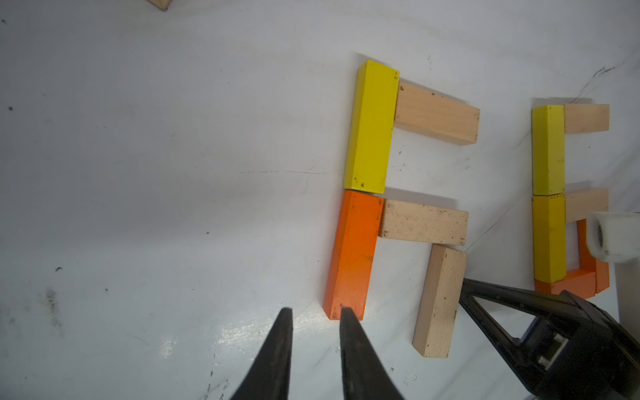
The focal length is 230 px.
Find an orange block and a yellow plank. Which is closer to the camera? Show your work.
Orange block: at (361, 213), depth ≈ 16.5 cm
Yellow plank: at (550, 239), depth ≈ 23.8 cm
Comparison: 16.5 < 23.8
Answer: orange block
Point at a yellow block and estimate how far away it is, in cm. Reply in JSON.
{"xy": [378, 78], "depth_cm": 16.4}
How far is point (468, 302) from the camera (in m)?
0.199
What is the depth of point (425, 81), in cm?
19.6
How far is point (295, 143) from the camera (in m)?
0.161
